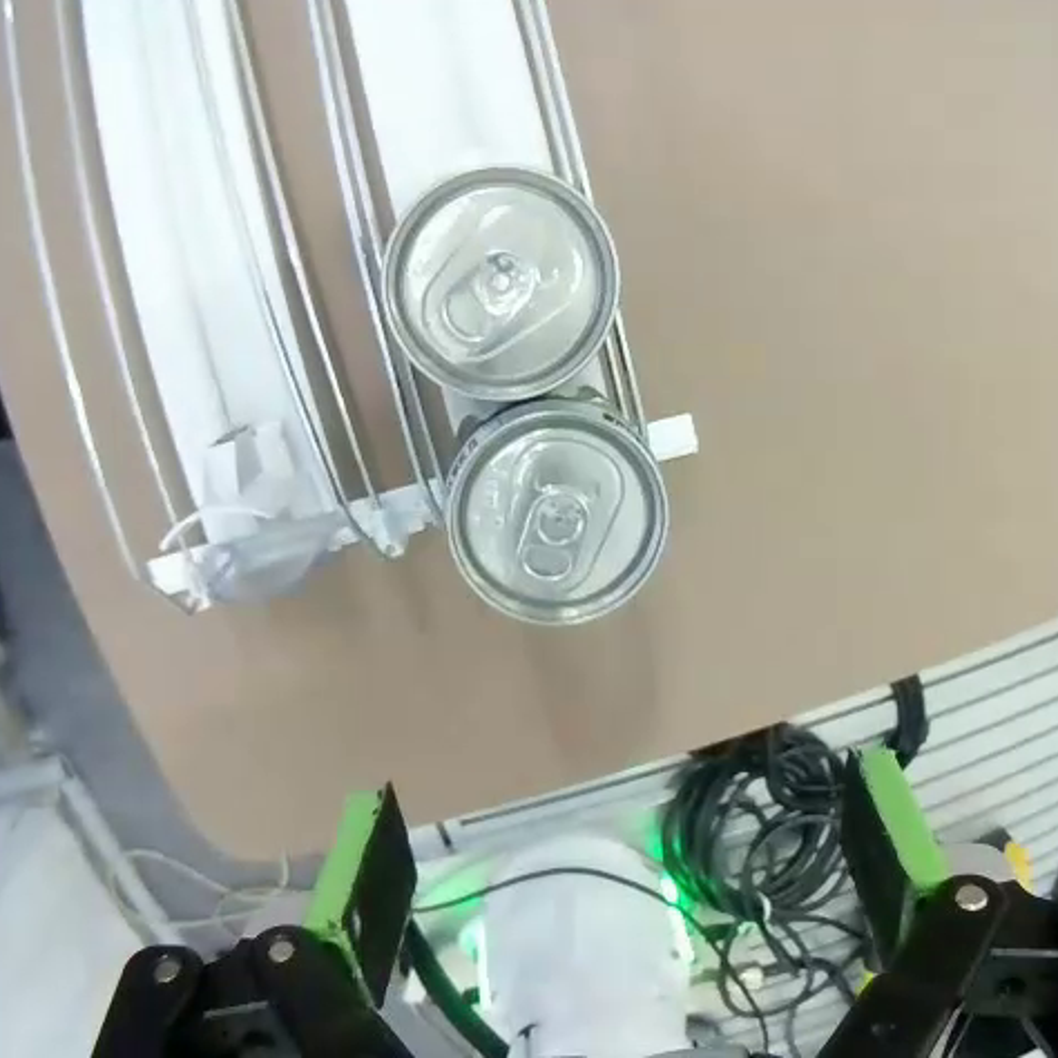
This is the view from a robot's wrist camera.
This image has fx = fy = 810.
### The can at (501, 264) — depth? In metres, please. Tell me briefly.
The can at (501, 264) lies at roughly 0.175 m from the camera.

### How wide is the can at (501, 264) where the fingers would close on it? In metres, please. Tell me briefly.
Width-wise, the can at (501, 264) comes in at 0.055 m.

